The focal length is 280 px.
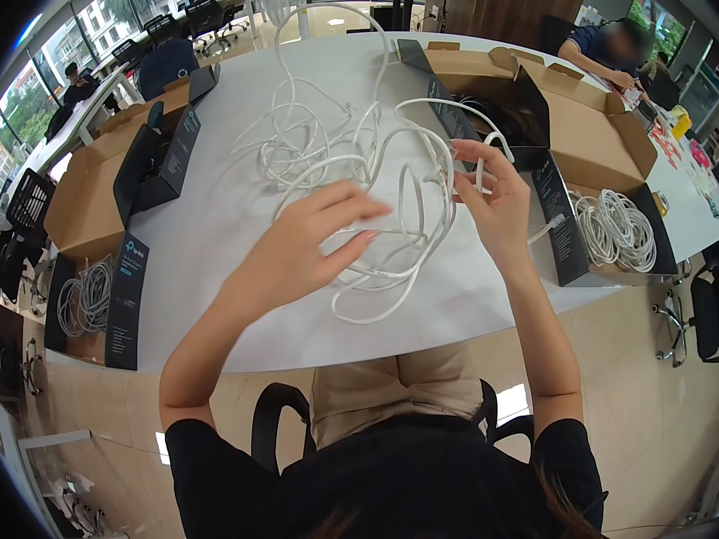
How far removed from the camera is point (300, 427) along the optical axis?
0.58m

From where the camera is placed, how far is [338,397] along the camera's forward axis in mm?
486

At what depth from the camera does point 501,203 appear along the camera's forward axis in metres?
0.22

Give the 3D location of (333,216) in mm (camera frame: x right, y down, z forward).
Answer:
(-19, -38, 195)

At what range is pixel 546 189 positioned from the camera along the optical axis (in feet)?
1.28

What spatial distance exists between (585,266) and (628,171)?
14.61 inches

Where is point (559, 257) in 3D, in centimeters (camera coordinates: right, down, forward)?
(31.8, -1.8, 35.6)

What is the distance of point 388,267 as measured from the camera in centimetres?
37.3

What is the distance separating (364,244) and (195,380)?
9.07 inches

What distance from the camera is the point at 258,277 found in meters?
0.20

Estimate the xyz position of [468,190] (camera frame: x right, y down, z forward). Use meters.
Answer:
(0.104, -0.077, 0.243)

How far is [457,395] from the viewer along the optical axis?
478 millimetres

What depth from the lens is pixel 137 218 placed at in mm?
445

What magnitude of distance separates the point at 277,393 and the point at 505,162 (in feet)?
1.71

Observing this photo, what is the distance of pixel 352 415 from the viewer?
46.3 cm

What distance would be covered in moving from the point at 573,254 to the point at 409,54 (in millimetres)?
642

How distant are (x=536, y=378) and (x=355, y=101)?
1.962 ft

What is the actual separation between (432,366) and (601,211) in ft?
1.48
